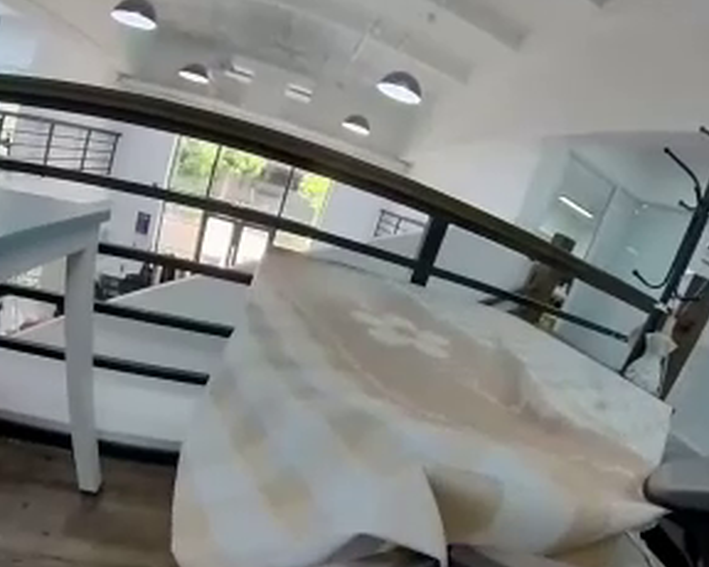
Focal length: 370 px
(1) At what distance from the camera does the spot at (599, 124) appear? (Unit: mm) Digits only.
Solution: 2531
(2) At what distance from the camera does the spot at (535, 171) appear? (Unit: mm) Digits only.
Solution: 3428
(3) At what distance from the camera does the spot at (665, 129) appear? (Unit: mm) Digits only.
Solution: 1893
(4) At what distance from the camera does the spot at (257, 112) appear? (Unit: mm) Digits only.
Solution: 5786
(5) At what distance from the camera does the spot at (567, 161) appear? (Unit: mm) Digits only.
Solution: 3476
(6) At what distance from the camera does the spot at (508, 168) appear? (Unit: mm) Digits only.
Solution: 3769
